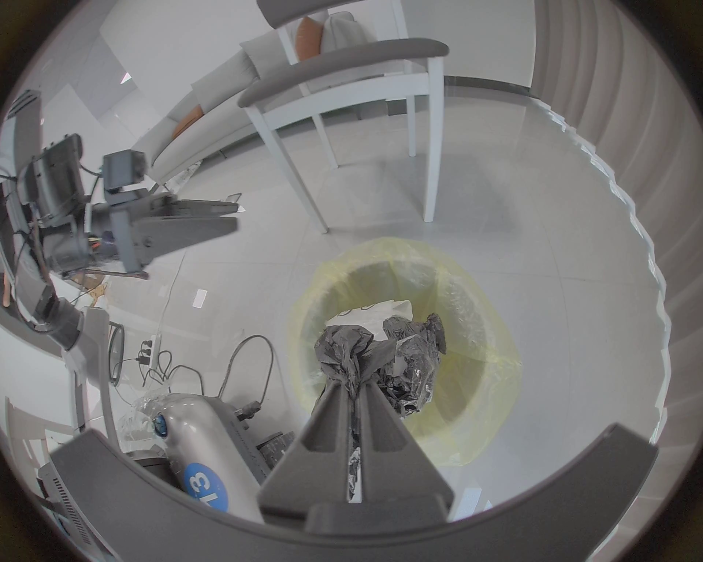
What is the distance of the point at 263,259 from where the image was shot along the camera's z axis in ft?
2.121

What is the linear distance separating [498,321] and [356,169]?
77.1cm

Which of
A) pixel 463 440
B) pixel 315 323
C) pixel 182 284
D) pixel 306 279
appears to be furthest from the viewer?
pixel 182 284

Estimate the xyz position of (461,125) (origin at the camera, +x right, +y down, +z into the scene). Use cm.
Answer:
(56.7, -80.3, 71.5)

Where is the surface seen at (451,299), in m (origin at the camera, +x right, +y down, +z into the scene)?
(0.120, 0.021, 0.212)

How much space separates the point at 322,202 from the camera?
690 mm

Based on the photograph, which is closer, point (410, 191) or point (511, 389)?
point (511, 389)

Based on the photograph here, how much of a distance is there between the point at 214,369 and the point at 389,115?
4.974ft

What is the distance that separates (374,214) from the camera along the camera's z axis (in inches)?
23.44

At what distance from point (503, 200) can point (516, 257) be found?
0.221 meters

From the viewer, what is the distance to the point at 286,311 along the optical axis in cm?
53.3

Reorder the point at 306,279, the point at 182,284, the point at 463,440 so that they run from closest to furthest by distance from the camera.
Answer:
the point at 463,440 < the point at 306,279 < the point at 182,284

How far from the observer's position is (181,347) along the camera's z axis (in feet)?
1.957

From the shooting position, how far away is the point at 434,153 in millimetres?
340

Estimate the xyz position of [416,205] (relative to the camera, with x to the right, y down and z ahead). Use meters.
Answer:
(0.208, -0.245, 0.567)

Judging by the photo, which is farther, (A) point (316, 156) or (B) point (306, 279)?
(A) point (316, 156)

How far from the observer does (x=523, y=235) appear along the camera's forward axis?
425mm

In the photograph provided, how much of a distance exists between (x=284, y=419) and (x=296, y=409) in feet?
0.153

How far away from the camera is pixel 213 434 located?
0.681 feet

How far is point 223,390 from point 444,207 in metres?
0.900

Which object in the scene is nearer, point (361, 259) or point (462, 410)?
point (462, 410)

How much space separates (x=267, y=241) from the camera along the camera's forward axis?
68.2 centimetres

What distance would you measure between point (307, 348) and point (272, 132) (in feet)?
1.374
